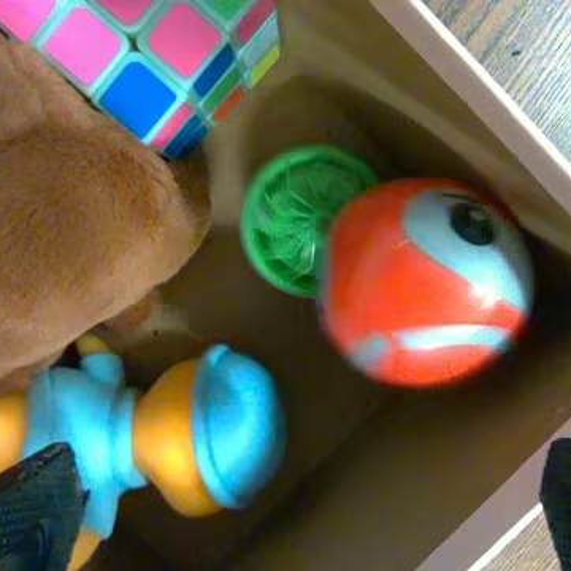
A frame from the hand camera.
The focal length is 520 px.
If the ball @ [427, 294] is nudged a bit to the right in the camera view, does the horizontal gap between it and the multicoloured cube @ [165, 61] shrink?
a) yes
b) no
=> b) no
Once the picture is rotated 180 degrees, which would have the smaller top-origin y pixel value, the brown plush bear or the multicoloured cube @ [165, 61]?
a) the brown plush bear
b) the multicoloured cube
=> a) the brown plush bear
If something struck the brown plush bear on its left as seen in the photo, would the brown plush bear move toward the edge or the middle of the frame?
a) the edge
b) the middle
=> b) the middle
If the robot grabbed the multicoloured cube @ [165, 61] when it meant to grab the brown plush bear, did it err to the left or right?
a) right
b) left
=> a) right
Would you need to subtract from the ball's x-coordinate to reach the centre's x?
a) yes
b) no
=> a) yes
